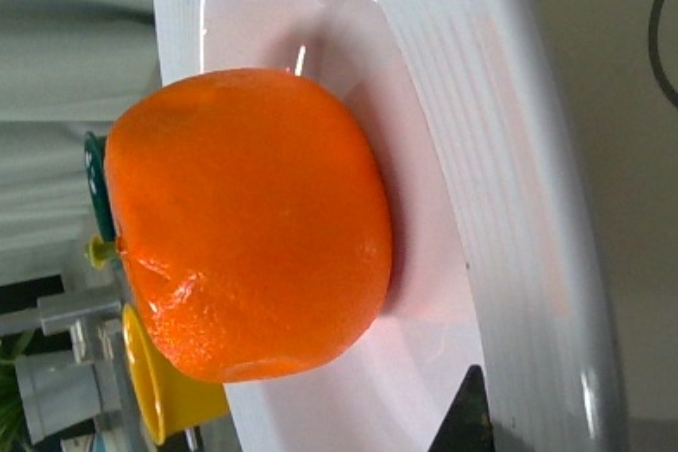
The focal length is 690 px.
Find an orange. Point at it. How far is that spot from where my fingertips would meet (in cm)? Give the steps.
Where the fingertips would meet: at (494, 381), depth ≈ 10.0 cm
Orange: at (251, 209), depth ≈ 13.3 cm
Forward = object depth - fingertip depth = 13.3 - 10.0 = 3.3 cm
Right of the fingertips ≈ -4.5 cm
Down from the fingertips ≈ -2.6 cm
Straight-line distance = √(forward² + right² + down²) = √(3.3² + (-4.5)² + (-2.6)²) = 6.2 cm
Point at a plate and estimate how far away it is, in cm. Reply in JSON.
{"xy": [383, 2], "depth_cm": 7.7}
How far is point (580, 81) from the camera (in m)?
0.148
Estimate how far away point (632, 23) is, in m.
0.134
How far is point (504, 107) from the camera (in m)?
0.060
